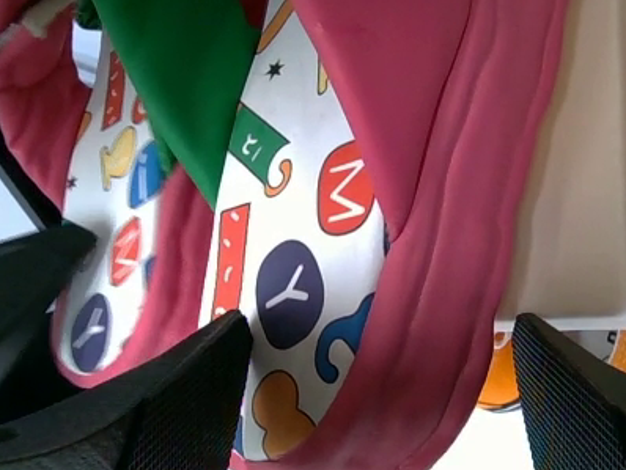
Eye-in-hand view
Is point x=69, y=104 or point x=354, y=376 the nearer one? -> Point x=354, y=376.
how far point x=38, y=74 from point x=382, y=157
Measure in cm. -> 15.1cm.
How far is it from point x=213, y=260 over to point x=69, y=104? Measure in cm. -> 10.5cm.
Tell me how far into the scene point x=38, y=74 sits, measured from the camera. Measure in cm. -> 22.4cm.
